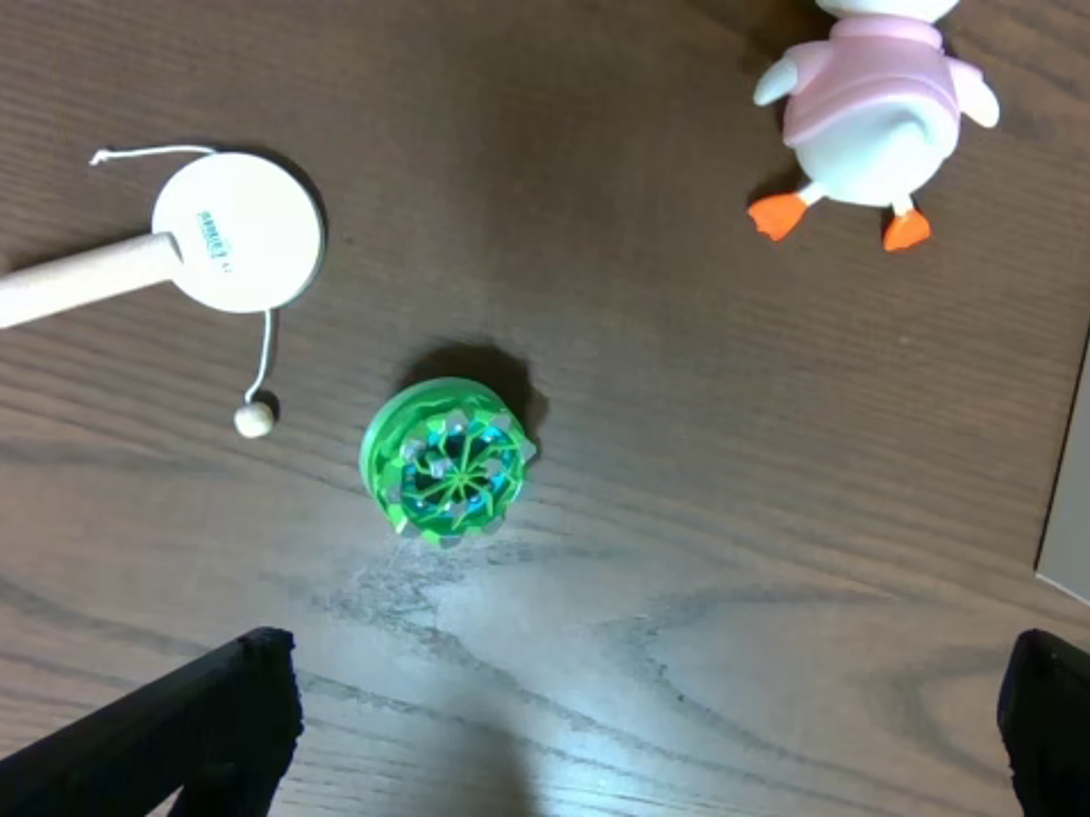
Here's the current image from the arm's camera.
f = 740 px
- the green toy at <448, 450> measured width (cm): 4.8
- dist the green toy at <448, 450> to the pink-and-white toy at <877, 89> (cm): 16.8
